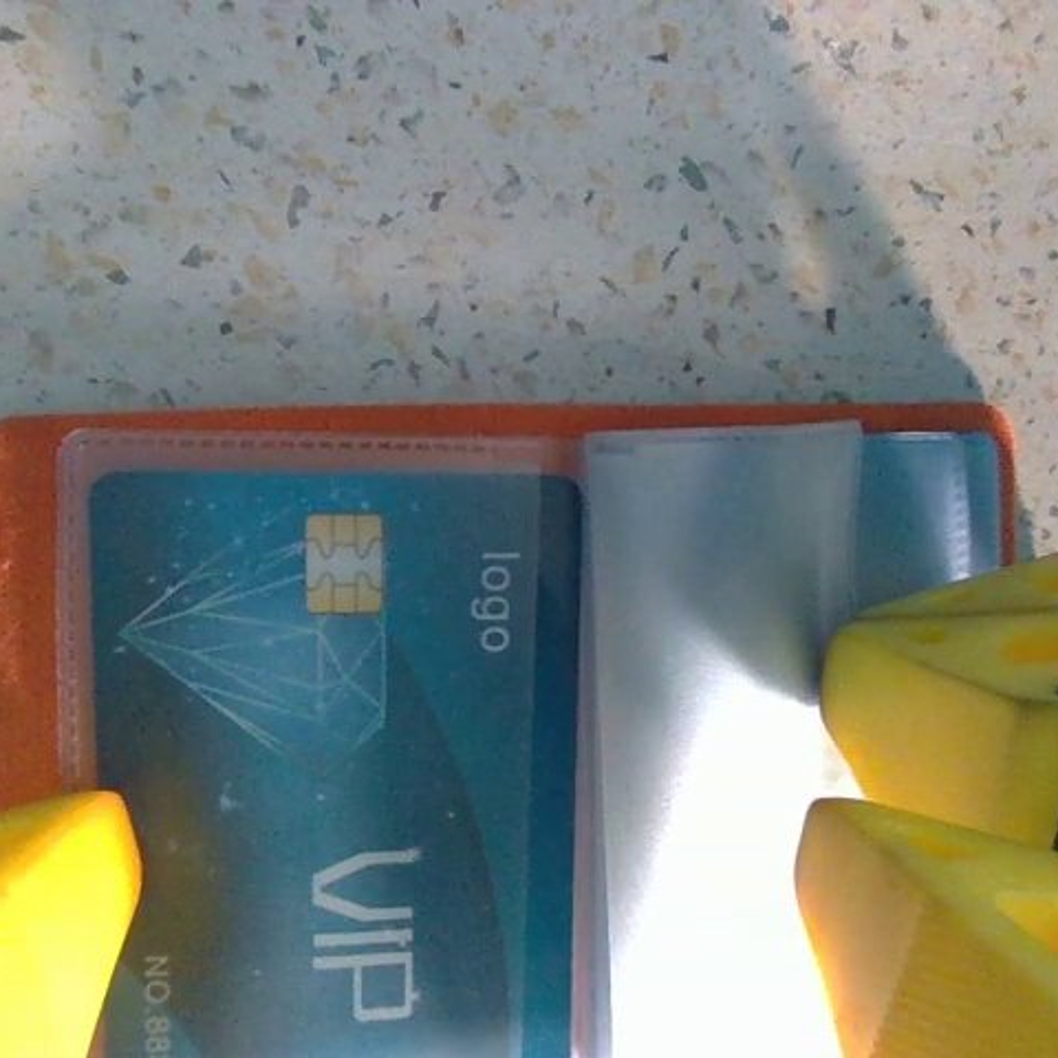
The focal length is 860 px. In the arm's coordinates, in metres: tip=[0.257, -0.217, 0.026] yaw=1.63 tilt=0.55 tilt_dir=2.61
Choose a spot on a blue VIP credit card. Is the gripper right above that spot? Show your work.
Blue VIP credit card: pixel (318, 728)
Spot straight below the gripper: (432, 810)
Gap right in the image: about -0.013 m
Gap up in the image: about 0.011 m
Image right, in the arm's axes = (cos(yaw), sin(yaw)) = (cos(1.63), sin(1.63)) = (-0.059, 0.998)
Image up, in the arm's axes = (-sin(yaw), cos(yaw)) = (-0.998, -0.059)
Move = gap right * image right + gap up * image up = -0.013 * (-0.059, 0.998) + 0.011 * (-0.998, -0.059) = (-0.010, -0.014) m
Target = tip + move = (0.257, -0.217) + (-0.010, -0.014) = (0.247, -0.231) m
Distance to move = sqrt((-0.010)^2 + (-0.014)^2) = 0.017 m
Lined up (within 0.02 m)? 0.017 < 0.02, so yes
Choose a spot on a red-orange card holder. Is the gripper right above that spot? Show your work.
Red-orange card holder: pixel (9, 616)
Spot straight below the gripper: (432, 810)
Gap right in the image: about -0.048 m
Gap up in the image: about 0.024 m
Image right, in the arm's axes = (cos(yaw), sin(yaw)) = (cos(1.63), sin(1.63)) = (-0.059, 0.998)
Image up, in the arm's axes = (-sin(yaw), cos(yaw)) = (-0.998, -0.059)
Move = gap right * image right + gap up * image up = -0.048 * (-0.059, 0.998) + 0.024 * (-0.998, -0.059) = (-0.021, -0.049) m
Target = tip + move = (0.257, -0.217) + (-0.021, -0.049) = (0.236, -0.266) m
Distance to move = sqrt((-0.021)^2 + (-0.049)^2) = 0.053 m
Lined up (within 0.02 m)? 0.053 >= 0.02, so no
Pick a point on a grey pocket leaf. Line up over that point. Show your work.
Grey pocket leaf: pixel (717, 662)
Spot straight below the gripper: (432, 810)
Gap right in the image: about 0.038 m
Gap up in the image: about 0.016 m
Image right, in the arm's axes = (cos(yaw), sin(yaw)) = (cos(1.63), sin(1.63)) = (-0.059, 0.998)
Image up, in the arm's axes = (-sin(yaw), cos(yaw)) = (-0.998, -0.059)
Move = gap right * image right + gap up * image up = 0.038 * (-0.059, 0.998) + 0.016 * (-0.998, -0.059) = (-0.018, 0.037) m
Target = tip + move = (0.257, -0.217) + (-0.018, 0.037) = (0.239, -0.180) m
Distance to move = sqrt((-0.018)^2 + 0.037^2) = 0.041 m
Lined up already (within 0.02 m)? 0.041 >= 0.02, so no
